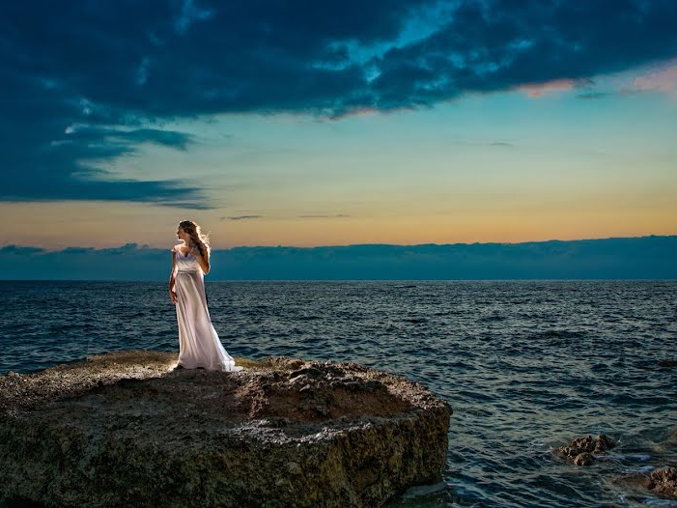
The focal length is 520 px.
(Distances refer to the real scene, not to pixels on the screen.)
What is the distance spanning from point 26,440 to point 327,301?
66.7 meters

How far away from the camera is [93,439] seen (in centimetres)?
727

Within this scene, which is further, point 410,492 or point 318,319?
point 318,319

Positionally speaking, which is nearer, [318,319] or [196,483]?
[196,483]

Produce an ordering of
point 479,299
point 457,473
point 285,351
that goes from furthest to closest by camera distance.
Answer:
point 479,299 > point 285,351 > point 457,473

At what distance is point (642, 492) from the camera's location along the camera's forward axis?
29.6 feet

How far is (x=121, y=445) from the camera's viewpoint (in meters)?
7.10

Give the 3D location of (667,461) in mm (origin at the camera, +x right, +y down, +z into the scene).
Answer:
(6470, 4087, 10488)

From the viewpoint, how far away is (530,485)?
30.5ft

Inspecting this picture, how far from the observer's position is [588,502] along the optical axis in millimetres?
8651

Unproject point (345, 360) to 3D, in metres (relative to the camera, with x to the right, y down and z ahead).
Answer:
(0.24, 4.16, 20.10)

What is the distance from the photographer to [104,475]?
7013 mm

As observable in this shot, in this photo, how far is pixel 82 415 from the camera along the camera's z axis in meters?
8.15

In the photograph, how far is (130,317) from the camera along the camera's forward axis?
4236cm

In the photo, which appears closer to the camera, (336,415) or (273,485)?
(273,485)

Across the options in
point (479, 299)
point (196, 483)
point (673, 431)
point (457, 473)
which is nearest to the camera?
point (196, 483)

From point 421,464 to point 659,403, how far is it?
10.2 m

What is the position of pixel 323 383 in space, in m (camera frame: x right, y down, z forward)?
(-0.27, 2.24, 8.89)

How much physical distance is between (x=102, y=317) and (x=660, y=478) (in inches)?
1625

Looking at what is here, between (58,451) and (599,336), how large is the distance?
31.6m

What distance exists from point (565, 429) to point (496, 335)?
19181 mm

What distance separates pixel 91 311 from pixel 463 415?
45.7m

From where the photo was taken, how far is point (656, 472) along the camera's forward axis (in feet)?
31.1
